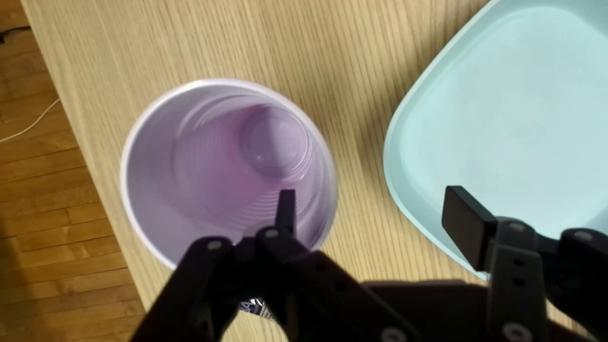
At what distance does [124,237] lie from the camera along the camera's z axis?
29.3cm

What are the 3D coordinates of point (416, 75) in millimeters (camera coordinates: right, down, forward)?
(78, -68, 247)

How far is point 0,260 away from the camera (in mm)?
1178

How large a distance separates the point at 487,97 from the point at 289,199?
179 mm

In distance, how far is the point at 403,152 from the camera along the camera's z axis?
0.26 m

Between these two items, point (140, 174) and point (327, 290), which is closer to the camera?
point (327, 290)

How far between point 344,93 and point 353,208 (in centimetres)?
8.9

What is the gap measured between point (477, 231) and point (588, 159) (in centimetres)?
18.2

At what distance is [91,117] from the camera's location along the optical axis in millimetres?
271

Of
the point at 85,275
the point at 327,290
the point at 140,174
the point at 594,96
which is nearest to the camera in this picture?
the point at 327,290

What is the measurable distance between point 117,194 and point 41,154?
1.02 m

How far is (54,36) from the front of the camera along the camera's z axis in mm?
257

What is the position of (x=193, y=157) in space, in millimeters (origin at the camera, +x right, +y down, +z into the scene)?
(-62, -8, 193)

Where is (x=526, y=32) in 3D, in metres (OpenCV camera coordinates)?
(0.148, -0.094, 0.234)

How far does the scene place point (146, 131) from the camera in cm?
14.8

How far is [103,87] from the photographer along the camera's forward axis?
10.41 inches

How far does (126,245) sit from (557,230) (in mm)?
345

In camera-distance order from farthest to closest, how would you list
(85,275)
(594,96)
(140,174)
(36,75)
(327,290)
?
(85,275), (36,75), (594,96), (140,174), (327,290)

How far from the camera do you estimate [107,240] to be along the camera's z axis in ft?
3.68

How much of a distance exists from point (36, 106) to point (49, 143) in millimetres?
111

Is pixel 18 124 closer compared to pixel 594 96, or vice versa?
pixel 594 96

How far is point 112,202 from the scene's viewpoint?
284 millimetres

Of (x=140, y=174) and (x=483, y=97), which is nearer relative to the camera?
(x=140, y=174)
